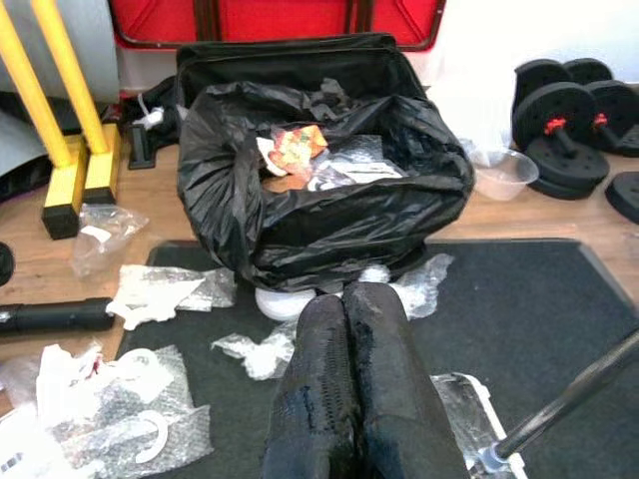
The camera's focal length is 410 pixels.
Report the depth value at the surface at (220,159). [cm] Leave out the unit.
63.2
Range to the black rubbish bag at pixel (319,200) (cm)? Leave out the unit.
63.1
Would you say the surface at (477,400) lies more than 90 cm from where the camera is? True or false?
false
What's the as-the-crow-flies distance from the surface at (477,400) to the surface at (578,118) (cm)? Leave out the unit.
88.0
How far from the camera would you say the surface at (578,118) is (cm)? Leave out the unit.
105.6
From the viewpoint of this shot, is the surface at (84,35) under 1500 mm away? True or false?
true
